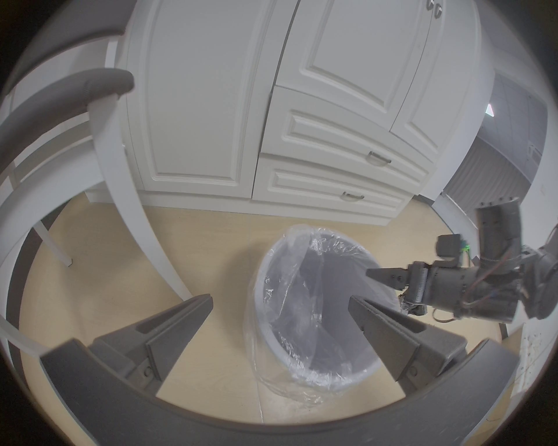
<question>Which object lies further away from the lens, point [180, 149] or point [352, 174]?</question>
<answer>point [352, 174]</answer>
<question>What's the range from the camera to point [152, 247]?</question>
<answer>16.2 cm</answer>
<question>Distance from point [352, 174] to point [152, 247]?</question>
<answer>59.0 cm</answer>
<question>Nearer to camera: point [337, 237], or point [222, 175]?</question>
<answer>point [337, 237]</answer>
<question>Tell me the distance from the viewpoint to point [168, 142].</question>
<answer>33.9 cm</answer>
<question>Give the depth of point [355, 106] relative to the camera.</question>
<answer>32.9 cm</answer>
